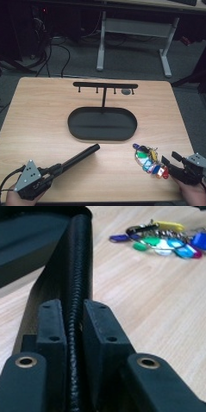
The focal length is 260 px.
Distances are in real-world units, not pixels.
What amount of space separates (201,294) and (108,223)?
0.684ft

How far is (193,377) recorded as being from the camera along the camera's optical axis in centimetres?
22.6

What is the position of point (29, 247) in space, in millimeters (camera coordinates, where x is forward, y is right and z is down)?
(353, -104, -88)

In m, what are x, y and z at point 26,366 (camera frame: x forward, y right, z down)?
(0.068, -0.021, 0.016)

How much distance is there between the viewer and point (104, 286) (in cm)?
30.5

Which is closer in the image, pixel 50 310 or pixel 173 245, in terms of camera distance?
pixel 50 310

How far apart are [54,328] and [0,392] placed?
33 mm

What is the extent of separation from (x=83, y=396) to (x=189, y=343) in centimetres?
18.7

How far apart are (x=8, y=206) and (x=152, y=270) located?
0.255 metres

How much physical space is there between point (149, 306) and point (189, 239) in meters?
0.181

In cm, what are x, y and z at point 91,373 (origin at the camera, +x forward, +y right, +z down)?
(8.8, -0.4, 2.2)

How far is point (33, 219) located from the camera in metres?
0.419

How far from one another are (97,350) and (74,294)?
0.224 feet

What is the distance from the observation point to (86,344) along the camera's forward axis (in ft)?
0.322

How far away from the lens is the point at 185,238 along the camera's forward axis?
41.3cm

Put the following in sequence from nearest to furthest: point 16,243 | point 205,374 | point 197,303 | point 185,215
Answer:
point 205,374
point 197,303
point 16,243
point 185,215

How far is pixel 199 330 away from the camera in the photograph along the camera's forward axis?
27.1cm

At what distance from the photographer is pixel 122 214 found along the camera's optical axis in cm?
48.4

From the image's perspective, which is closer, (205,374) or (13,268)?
(205,374)

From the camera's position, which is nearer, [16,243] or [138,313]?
[138,313]

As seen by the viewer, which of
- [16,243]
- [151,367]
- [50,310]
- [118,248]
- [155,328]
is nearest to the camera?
[151,367]

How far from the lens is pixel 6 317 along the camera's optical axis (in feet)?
0.790

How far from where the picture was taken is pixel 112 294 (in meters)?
0.295
